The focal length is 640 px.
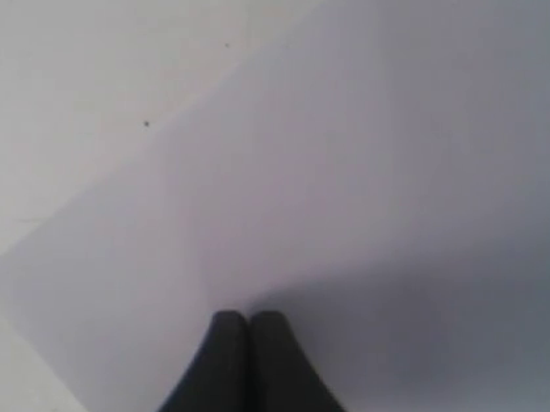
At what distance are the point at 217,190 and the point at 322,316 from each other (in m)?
0.031

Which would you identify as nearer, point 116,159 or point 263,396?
point 263,396

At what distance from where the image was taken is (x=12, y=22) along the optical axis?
111mm

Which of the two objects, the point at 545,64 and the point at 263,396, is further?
the point at 545,64

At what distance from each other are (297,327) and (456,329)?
0.097 feet

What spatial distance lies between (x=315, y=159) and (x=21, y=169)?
0.053m

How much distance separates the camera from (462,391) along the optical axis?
0.126 meters

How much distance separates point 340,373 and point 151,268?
0.133 feet

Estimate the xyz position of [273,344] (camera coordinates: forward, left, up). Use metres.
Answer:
(0.101, 0.000, -0.022)

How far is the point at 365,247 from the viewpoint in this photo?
4.75 inches

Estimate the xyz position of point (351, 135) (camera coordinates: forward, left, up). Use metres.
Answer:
(0.118, -0.014, 0.013)

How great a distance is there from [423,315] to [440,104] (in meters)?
0.039

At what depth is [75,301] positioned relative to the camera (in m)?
0.118

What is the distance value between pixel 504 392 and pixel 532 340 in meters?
0.011

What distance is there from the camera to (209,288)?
119mm

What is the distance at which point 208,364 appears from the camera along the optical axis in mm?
95

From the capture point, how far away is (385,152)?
118mm

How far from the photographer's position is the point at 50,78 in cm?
11.3

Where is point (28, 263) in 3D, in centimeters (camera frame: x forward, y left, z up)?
(11.6, 4.5, -1.0)

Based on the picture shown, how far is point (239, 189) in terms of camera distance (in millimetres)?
117
